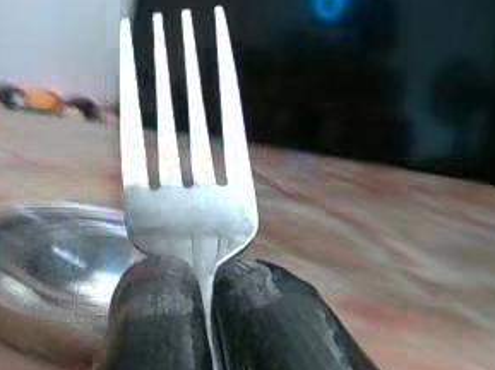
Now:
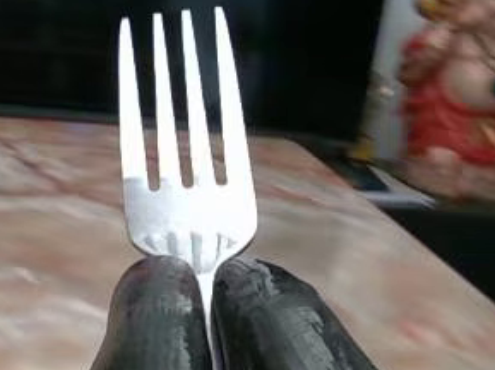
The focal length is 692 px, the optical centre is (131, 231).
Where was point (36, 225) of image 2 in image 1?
[279, 213]
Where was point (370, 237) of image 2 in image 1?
out of view
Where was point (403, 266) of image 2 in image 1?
out of view
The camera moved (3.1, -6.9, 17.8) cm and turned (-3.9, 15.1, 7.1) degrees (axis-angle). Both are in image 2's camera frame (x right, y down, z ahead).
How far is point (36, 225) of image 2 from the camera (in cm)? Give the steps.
Match in image 1: (279, 213)
Lens distortion: small
With the camera's turn undone = (279, 213) rotated by (3.9, -15.1, -7.1) degrees = (89, 160)
Disparity in y = 160 - 225 = -65 px
Pixels from centre = 160 - 231 = -71 px
Depth = (focal length * move down - pixels from centre * move ahead) / disparity = (692 * (-6.9) - (-71) * 17.8) / (-65) = (-4774.8 - (-1263.8)) / (-65) = -3511 / (-65) = 54.0 cm
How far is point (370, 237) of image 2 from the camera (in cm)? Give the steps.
Match in image 1: out of view, so can't triangulate
Depth ~ 57.6 cm
